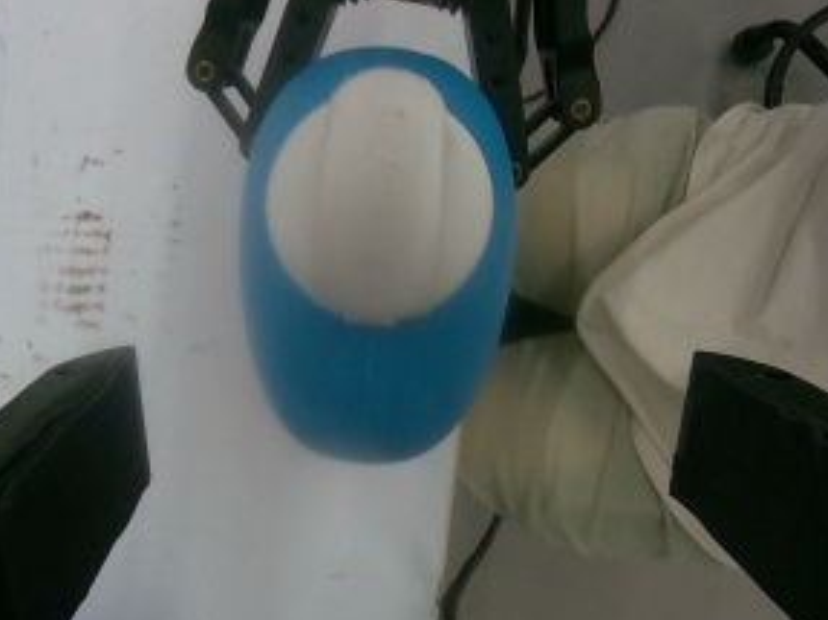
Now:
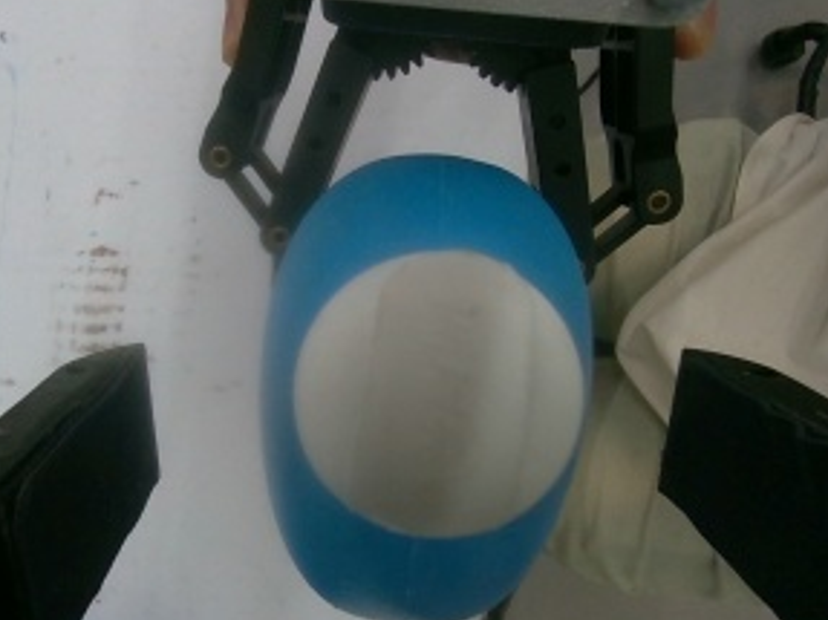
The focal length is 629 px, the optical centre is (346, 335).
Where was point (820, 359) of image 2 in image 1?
[761, 328]
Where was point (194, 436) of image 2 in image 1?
[173, 393]
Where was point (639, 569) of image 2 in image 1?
[595, 530]
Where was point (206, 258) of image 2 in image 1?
[186, 223]
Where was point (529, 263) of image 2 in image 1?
moved
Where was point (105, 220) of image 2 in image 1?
[90, 186]
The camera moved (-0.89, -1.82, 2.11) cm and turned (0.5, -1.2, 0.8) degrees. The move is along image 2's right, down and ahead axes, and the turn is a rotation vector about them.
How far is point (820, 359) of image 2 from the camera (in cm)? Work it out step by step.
Match in image 1: (761, 328)
Lens distortion: small
Corrected for the turn = (761, 328) rotated by (-0.5, 1.2, -0.8) degrees = (780, 327)
Parallax in x = 780 - 820 = -40 px
Pixels from centre = 780 - 346 = 434 px
Depth = (focal length * move right - pixels from centre * move ahead) / parallax = (629 * (-0.89) - 434 * 2.11) / (-40) = (-559.81 - 915.74) / (-40) = -1475.55 / (-40) = 36.9 cm
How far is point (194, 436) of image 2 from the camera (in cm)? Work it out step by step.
Match in image 1: (173, 393)
Lens distortion: small
Corrected for the turn = (173, 393) rotated by (-0.5, 1.2, -0.8) degrees = (188, 401)
Parallax in y = 401 - 436 = -35 px
Pixels from centre = 401 - 335 = 66 px
Depth = (focal length * move down - pixels from centre * move ahead) / parallax = (629 * (-1.82) - 66 * 2.11) / (-35) = (-1144.78 - 139.26) / (-35) = -1284.04 / (-35) = 36.7 cm
